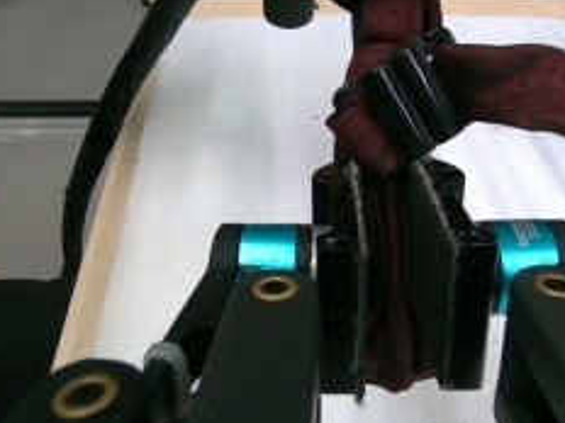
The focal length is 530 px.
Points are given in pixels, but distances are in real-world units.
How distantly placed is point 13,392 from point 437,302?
0.348 meters

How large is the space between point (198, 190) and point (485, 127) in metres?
0.202

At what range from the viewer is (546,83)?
85 millimetres

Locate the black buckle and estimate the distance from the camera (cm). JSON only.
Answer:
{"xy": [403, 96], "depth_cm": 9.0}

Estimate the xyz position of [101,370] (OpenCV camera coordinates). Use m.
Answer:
(-0.019, 0.017, 0.059)

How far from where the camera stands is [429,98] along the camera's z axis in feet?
0.294

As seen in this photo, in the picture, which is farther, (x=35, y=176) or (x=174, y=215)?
(x=35, y=176)

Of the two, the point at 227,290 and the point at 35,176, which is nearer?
the point at 227,290

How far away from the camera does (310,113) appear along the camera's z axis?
36.7 centimetres

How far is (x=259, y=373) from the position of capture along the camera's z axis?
55mm

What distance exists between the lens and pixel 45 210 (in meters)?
1.237

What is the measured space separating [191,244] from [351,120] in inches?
8.05

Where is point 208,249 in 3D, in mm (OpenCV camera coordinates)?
(-38, 19, 283)

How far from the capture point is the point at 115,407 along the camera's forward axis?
5.4 centimetres

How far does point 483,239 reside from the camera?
76mm

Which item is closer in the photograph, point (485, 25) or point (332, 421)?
point (332, 421)

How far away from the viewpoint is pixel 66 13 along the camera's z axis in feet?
6.329

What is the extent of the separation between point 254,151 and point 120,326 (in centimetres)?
13.7
